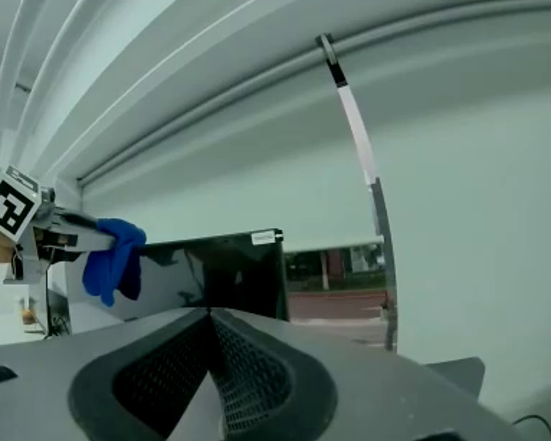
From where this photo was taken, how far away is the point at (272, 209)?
67.3 centimeters.
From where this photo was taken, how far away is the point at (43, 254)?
18.8 centimeters.
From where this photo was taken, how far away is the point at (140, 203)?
91.7 centimeters.
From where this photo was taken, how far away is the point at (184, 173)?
81.9 centimeters.
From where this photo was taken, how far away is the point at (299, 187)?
64.7 centimeters.
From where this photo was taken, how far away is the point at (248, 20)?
48.8 centimeters.
